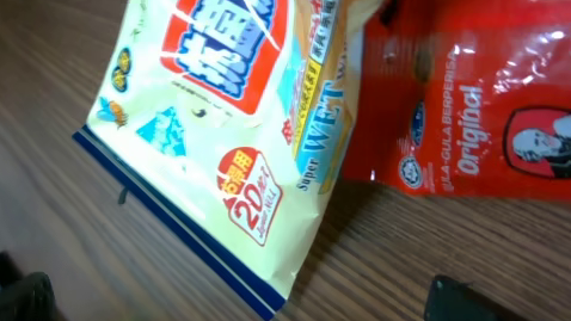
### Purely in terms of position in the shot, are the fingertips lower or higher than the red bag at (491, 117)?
lower

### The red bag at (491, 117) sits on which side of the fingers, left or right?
right

